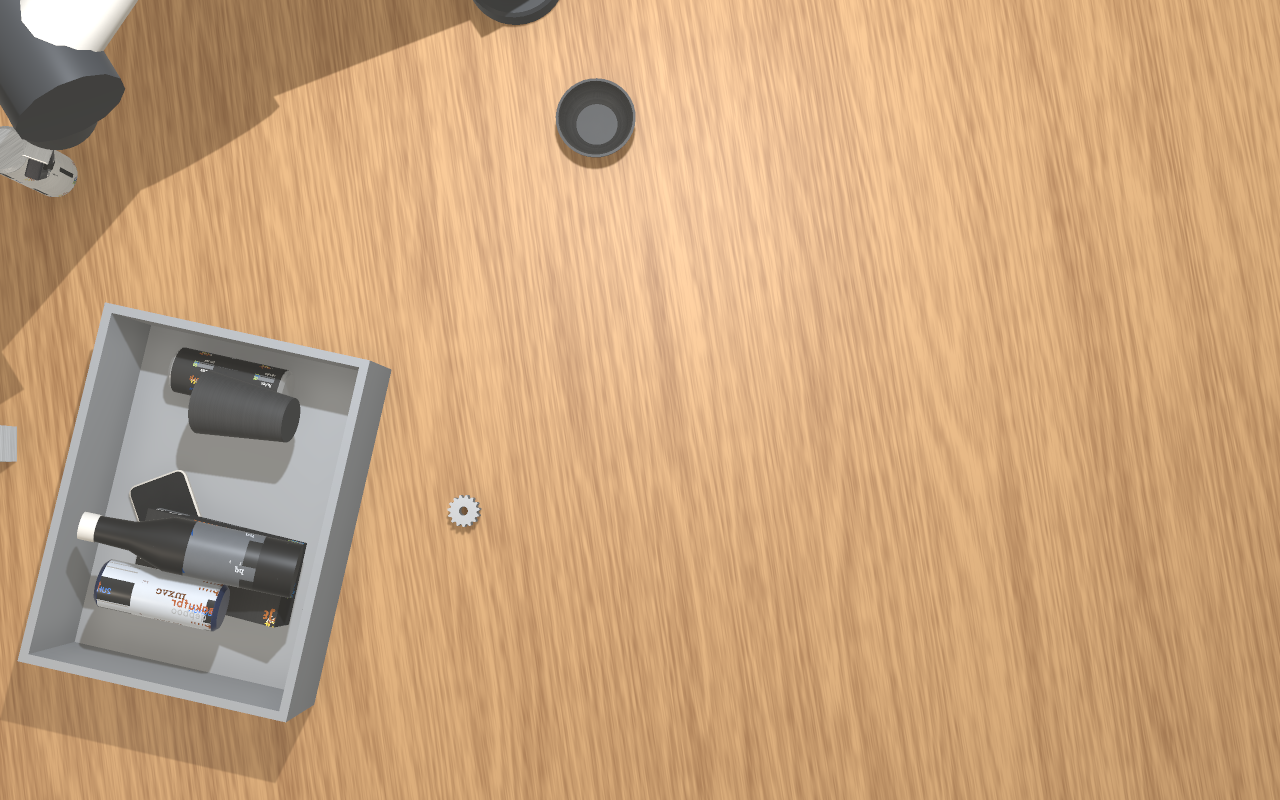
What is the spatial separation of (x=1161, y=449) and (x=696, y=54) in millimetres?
715

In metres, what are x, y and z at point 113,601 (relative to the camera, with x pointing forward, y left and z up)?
(1.488, 0.568, -0.217)

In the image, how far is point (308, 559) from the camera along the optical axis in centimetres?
161.1

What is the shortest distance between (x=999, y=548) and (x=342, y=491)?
751 millimetres

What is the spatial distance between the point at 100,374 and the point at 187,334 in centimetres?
13.4

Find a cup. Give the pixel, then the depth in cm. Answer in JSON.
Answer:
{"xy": [241, 410], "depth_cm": 150.6}

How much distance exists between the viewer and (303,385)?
5.326 feet

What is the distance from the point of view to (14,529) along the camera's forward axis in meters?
1.623

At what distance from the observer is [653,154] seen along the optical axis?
64.38 inches

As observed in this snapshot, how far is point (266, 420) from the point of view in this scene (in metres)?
1.505

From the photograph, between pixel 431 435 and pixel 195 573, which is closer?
pixel 195 573

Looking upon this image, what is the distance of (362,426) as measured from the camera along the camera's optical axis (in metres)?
1.539

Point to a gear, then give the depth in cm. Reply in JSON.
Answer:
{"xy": [458, 508], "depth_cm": 159.5}

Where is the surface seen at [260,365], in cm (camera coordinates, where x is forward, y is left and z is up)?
(158.9, 43.7, 4.0)

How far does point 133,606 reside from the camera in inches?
58.66

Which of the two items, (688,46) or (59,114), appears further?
(688,46)

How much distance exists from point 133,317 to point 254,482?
23.8 centimetres

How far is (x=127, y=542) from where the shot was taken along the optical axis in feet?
4.837
